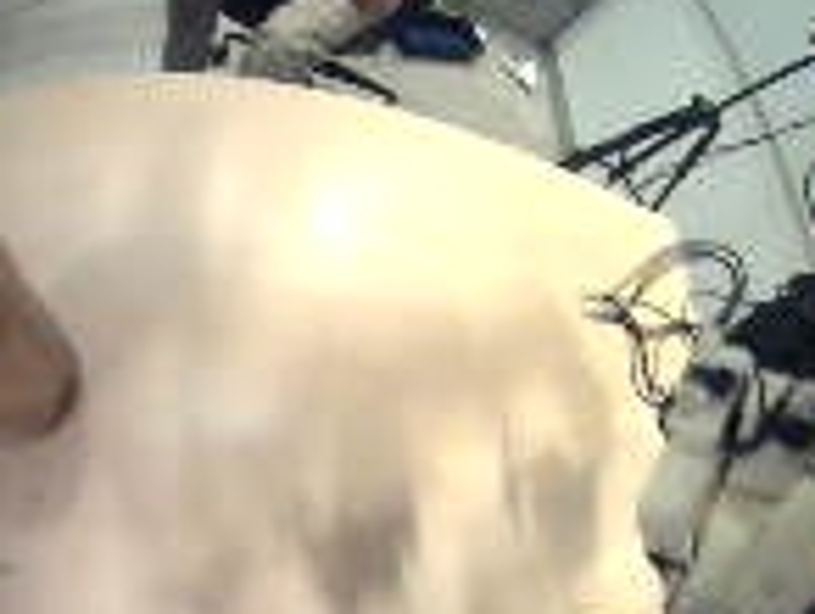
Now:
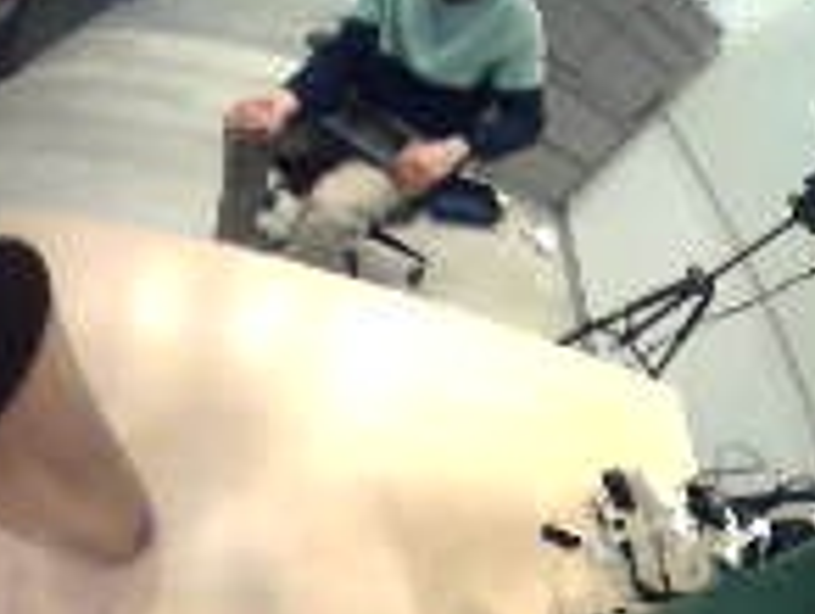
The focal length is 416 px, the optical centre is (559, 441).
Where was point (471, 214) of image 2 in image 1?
[444, 49]
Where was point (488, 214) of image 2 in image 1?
[463, 49]
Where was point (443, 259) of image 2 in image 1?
[411, 91]
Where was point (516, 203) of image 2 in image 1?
[496, 38]
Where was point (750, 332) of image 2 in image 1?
[760, 169]
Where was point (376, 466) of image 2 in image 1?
[331, 291]
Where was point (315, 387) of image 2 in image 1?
[257, 210]
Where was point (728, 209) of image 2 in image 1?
[737, 44]
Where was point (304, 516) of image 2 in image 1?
[249, 353]
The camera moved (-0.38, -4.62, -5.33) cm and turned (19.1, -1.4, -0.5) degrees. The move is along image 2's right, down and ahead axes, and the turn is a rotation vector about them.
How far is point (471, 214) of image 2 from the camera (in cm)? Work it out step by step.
Same point in image 1: (444, 49)
Lens distortion: too large to triangulate
Estimated depth ≈ 174.5 cm
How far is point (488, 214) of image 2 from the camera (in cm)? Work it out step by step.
Same point in image 1: (463, 49)
Lens distortion: too large to triangulate
Estimated depth ≈ 179.9 cm
